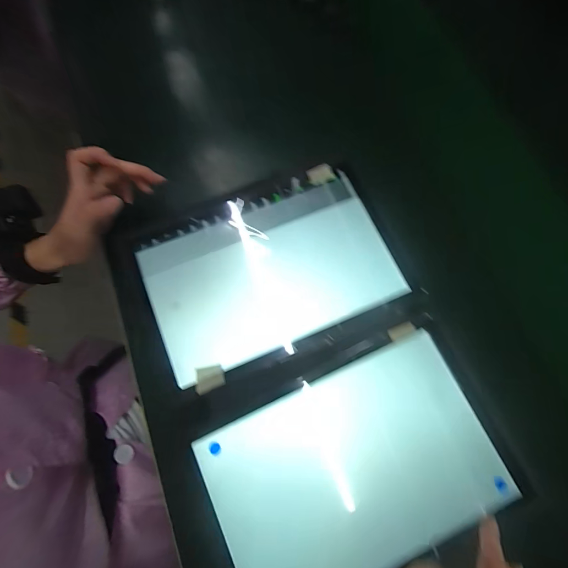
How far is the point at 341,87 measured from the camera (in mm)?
741

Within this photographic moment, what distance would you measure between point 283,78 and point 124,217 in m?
0.58

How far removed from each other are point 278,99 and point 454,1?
1.247 ft

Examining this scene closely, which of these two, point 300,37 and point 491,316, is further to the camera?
point 300,37

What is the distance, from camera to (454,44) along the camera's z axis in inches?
25.16

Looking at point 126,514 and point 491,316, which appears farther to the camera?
point 491,316

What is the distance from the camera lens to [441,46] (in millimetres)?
640

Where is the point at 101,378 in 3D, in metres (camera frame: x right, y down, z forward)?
(-0.242, 0.126, 0.437)

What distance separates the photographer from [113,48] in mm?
695

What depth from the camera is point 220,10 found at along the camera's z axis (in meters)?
0.62

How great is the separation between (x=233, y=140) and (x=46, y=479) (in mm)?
833

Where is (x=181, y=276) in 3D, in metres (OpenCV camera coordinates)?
(-0.102, -0.007, 0.326)

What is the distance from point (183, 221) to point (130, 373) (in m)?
0.25

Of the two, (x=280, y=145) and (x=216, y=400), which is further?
(x=280, y=145)

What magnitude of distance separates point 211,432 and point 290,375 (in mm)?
84

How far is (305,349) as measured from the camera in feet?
1.00

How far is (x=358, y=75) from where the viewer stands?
713 mm

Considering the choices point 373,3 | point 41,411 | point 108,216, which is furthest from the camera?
point 373,3

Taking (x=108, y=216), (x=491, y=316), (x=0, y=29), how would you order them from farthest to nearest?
(x=0, y=29), (x=491, y=316), (x=108, y=216)

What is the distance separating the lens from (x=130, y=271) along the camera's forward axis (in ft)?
1.11

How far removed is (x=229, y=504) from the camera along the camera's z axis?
0.28 m

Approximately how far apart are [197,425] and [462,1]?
2.529 feet

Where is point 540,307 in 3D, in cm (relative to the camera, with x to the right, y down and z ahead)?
(36.3, 3.4, 46.7)
